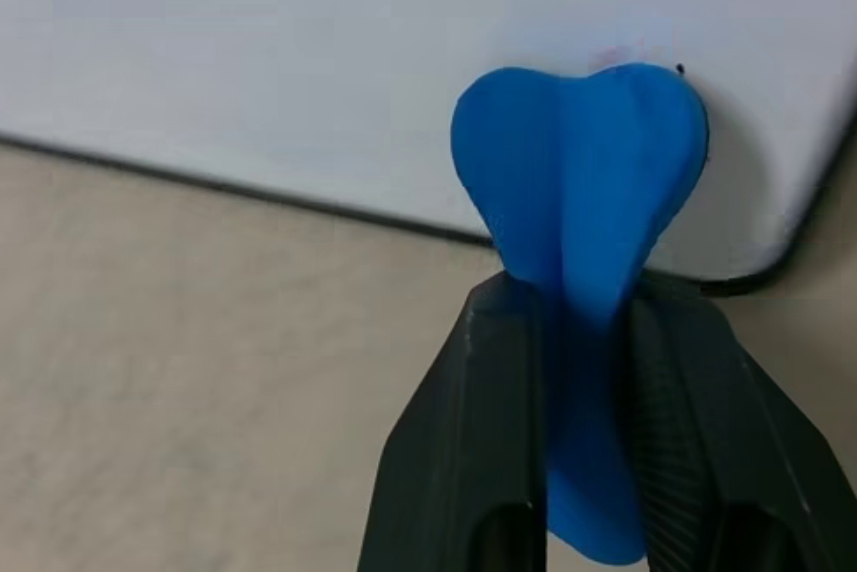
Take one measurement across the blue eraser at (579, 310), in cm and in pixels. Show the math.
True size: about 6.4 cm
Edges: (579, 78), (579, 551)
Size in pixels = 551 - 78 = 473 px
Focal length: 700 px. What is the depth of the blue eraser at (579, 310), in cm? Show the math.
Distance = focal length * true size / size in pixels = 700 * 6.4 / 473 = 9.5 cm
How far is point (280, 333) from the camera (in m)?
0.138
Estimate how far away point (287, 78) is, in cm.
11.7
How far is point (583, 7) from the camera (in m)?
0.093
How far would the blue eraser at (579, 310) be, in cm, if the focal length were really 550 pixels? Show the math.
Distance = focal length * true size / size in pixels = 550 * 6.4 / 473 = 7.4 cm
